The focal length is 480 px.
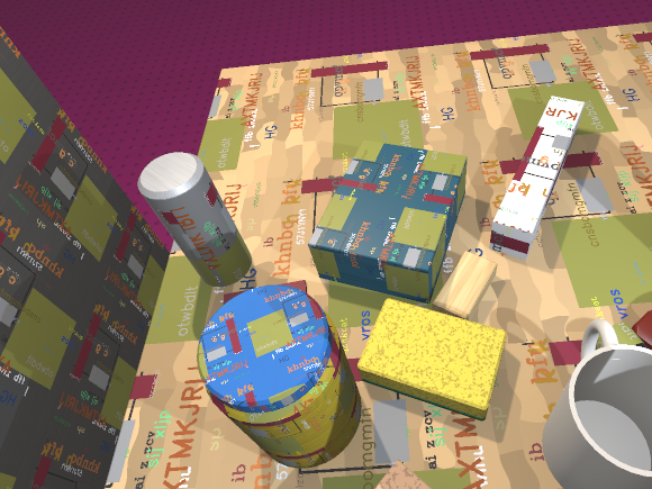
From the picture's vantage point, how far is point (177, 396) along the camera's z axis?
431 mm

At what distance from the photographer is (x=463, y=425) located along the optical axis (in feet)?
1.198

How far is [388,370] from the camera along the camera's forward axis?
0.376 meters

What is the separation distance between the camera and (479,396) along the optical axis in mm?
348

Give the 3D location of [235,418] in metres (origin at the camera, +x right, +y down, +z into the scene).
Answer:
(-0.051, 0.101, 0.288)

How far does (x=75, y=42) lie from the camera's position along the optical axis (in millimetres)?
2309

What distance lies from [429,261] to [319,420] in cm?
16.1

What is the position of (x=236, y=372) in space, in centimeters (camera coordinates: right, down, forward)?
(-5.0, 7.4, 28.4)

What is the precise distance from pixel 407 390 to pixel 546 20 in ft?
6.306

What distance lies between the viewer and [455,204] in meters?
0.461

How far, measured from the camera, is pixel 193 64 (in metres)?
2.031

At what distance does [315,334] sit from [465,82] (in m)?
0.473

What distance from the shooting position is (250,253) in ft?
1.652

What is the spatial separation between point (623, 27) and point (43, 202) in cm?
87.9

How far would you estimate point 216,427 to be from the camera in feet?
1.334

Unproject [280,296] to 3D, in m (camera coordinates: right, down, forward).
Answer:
(-0.028, 0.033, 0.311)

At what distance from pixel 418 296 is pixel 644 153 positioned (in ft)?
1.024
